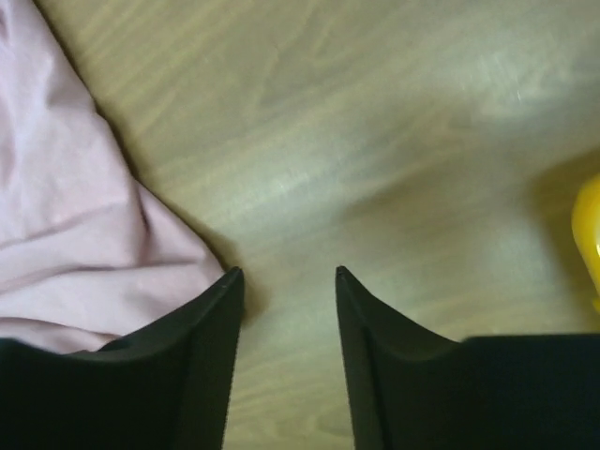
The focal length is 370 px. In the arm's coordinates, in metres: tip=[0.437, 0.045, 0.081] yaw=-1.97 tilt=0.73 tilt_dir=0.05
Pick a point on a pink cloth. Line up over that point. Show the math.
Pink cloth: at (98, 260)
Spot straight below the gripper: (332, 237)
Error right in the image: about -0.177 m
Error up in the image: about -0.030 m
Image right, in the arm's axes = (cos(yaw), sin(yaw)) = (cos(-1.97), sin(-1.97)) = (-0.389, -0.921)
Image up, in the arm's axes = (-sin(yaw), cos(yaw)) = (0.921, -0.389)
Move = error right * image right + error up * image up = -0.177 * (-0.389, -0.921) + (-0.030) * (0.921, -0.389) = (0.041, 0.175) m
Goal = tip + move = (0.437, 0.045) + (0.041, 0.175) = (0.478, 0.220) m
Distance to move = sqrt(0.041^2 + 0.175^2) = 0.180 m
Lined up already (within 0.02 m)? 0.180 >= 0.02, so no
